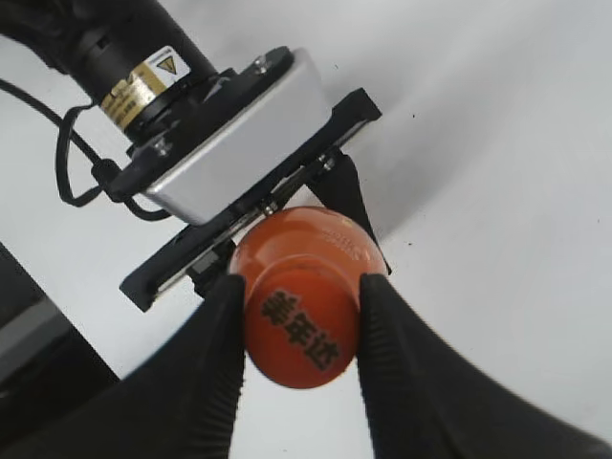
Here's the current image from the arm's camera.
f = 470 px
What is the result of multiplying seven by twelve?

Seven multiplied by twelve equals eighty-four.

The point at x=480, y=411 is how far from the camera? Answer in cm. Roughly is fine.

7 centimetres

Measured from the camera, is the point at x=308, y=240 farther than the point at x=462, y=57?

no

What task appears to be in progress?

Gripping a bottle's cap, possibly to unscrew it.

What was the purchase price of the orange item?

The purchase price cannot be determined from the photograph.

Is the orange cap at x=298, y=322 nearer the camera than the point at x=524, y=229 is?

yes

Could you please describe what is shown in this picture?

The picture shows an orange bottle with a round cap, viewed from above between the dark fingers of a gripper, with a second robotic gripper beside it over a pale surface.

